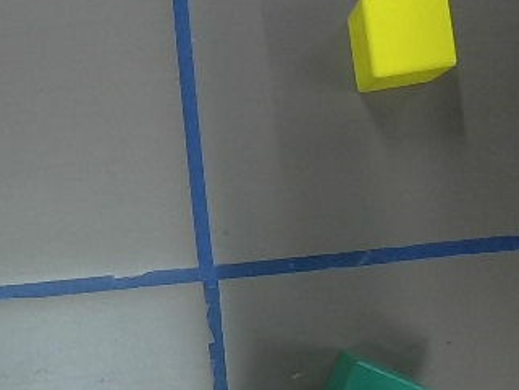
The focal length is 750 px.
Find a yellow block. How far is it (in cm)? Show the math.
Location: (400, 26)
Edges: (351, 44), (451, 29)
Span in the image = √((451 − 351)² + (44 − 29)²) = 101 px
Actual span ≈ 6.1 cm
Distance from the camera = focal length × actual span ÷ span in the image = 750 × 6.1 ÷ 101 = 45.3 cm
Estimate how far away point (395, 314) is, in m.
0.504
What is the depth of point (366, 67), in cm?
46.3
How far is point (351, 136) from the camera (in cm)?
49.7
